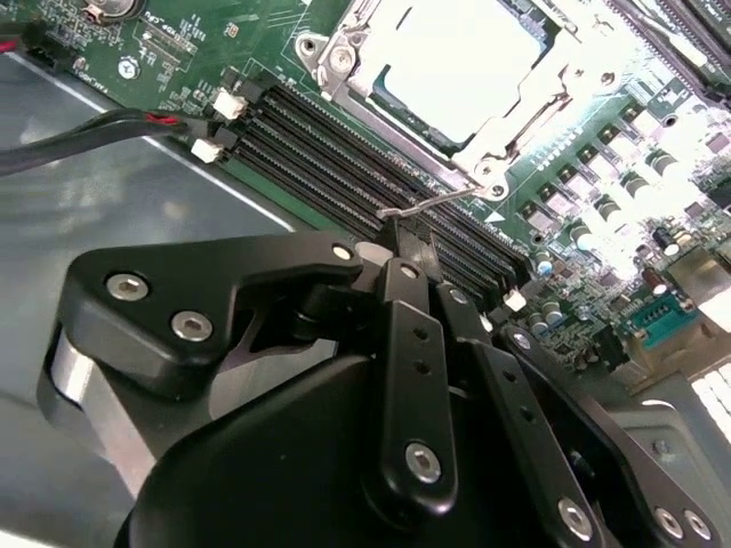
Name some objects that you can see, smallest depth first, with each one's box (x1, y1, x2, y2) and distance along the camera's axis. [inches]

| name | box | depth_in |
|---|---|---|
| black cable | [0, 108, 191, 177] | 5.2 |
| black memory slot | [604, 0, 729, 106] | 6.3 |
| black memory slot | [265, 83, 530, 283] | 6.7 |
| green motherboard | [0, 0, 731, 364] | 7.3 |

